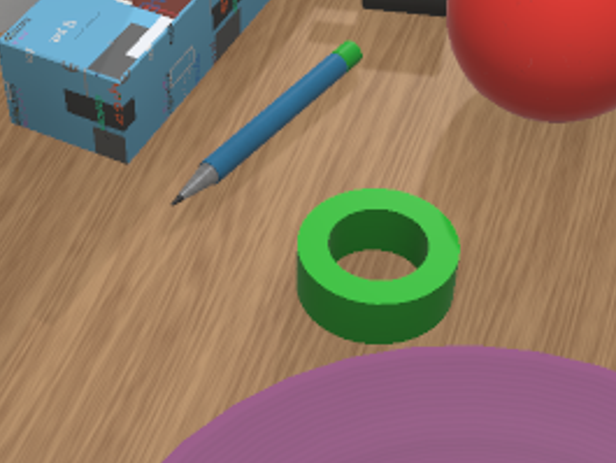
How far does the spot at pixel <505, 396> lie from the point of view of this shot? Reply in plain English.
Roughly 40.2 cm.
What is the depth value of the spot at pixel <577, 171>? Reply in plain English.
That's 49.3 cm.
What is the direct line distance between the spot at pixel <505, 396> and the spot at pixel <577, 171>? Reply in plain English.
Somewhere around 12.0 cm.
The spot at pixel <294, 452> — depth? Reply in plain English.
About 38.8 cm.
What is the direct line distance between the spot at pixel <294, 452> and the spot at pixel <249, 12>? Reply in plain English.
I'd say 21.7 cm.
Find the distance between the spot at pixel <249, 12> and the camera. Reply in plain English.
The depth is 54.5 cm.
